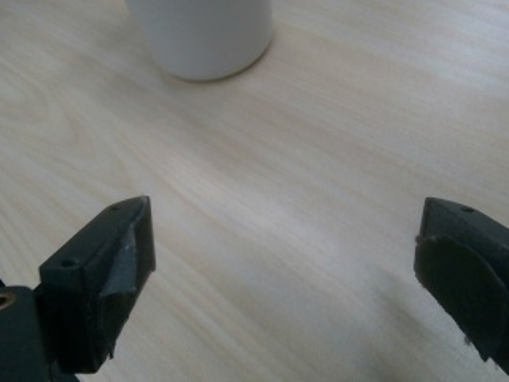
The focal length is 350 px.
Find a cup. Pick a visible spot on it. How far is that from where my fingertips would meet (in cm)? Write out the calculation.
Where the fingertips would meet: pixel (279, 210), depth ≈ 11.2 cm
Cup: pixel (202, 37), depth ≈ 16.5 cm
Ahead = object depth - fingertip depth = 16.5 - 11.2 = 5.3 cm
Right of the fingertips ≈ -3.3 cm
Down from the fingertips ≈ -8.0 cm
Distance = sqrt(ahead^2 + right^2 + down^2) = sqrt(5.3^2 + (-3.3)^2 + (-8.0)^2) = 10.1 cm
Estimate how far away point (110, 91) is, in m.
0.193
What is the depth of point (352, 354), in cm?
11.0
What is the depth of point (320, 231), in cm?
13.3
